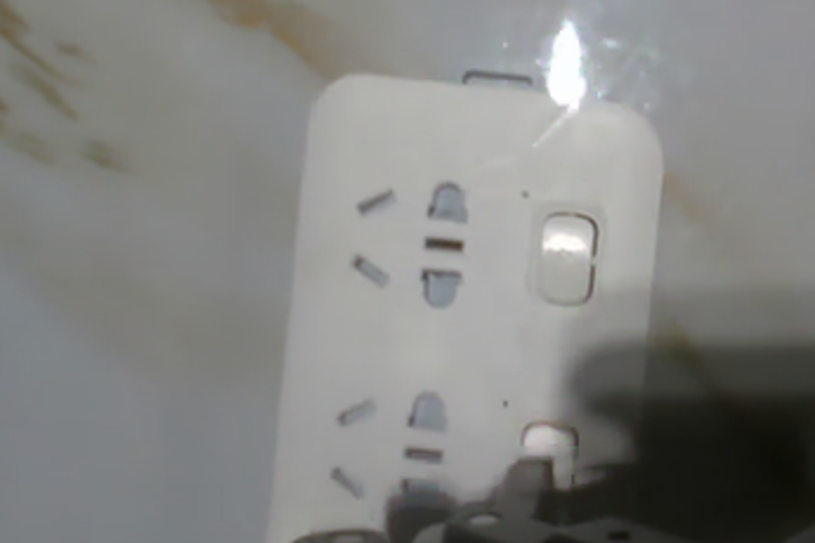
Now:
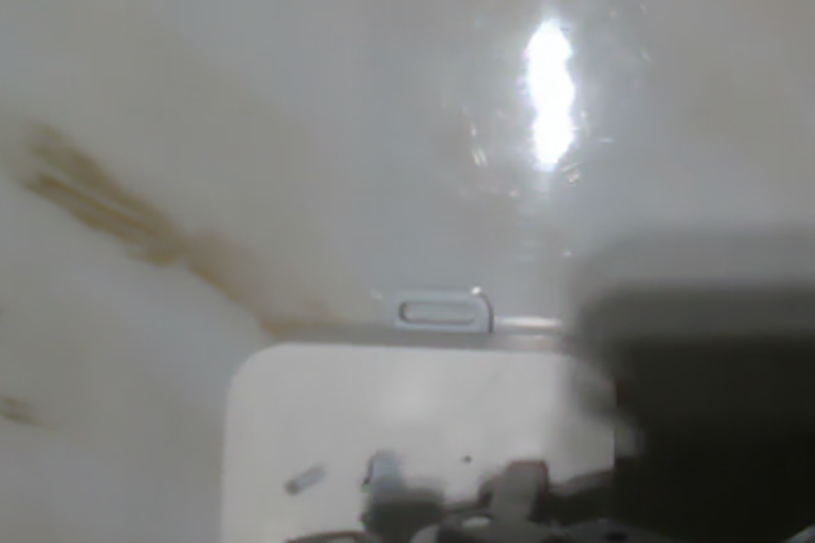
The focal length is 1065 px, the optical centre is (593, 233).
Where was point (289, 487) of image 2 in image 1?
[359, 212]
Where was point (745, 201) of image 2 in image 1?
[792, 8]
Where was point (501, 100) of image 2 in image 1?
out of view
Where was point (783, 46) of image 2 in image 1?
out of view
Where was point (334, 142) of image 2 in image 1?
out of view
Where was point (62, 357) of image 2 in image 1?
[149, 108]
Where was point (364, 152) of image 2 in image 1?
out of view
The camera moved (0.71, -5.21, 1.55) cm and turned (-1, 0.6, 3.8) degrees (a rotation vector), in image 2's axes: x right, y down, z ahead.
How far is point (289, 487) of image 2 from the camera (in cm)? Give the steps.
In image 1: (359, 212)
Lens distortion: small
Without the rotation = (359, 212) rotated by (1, -0.6, -3.8) degrees = (346, 209)
Disparity in y = 209 - 487 = -278 px
Pixels from centre = 209 - 233 = -24 px
Depth = (focal length * move down - pixels from centre * move ahead) / disparity = (1065 * (-5.21) - (-24) * 1.55) / (-278) = (-5548.65 - (-37.2)) / (-278) = -5511.45 / (-278) = 19.8 cm
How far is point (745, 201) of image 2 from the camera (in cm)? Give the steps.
In image 1: (792, 8)
Lens distortion: small
Without the rotation = (792, 8) rotated by (1, -0.6, -3.8) degrees = (765, -23)
Disparity in y = -23 - 201 = -224 px
Pixels from centre = -23 - 233 = -256 px
Depth = (focal length * move down - pixels from centre * move ahead) / disparity = (1065 * (-5.21) - (-256) * 1.55) / (-224) = (-5548.65 - (-396.8)) / (-224) = -5151.85 / (-224) = 23.0 cm
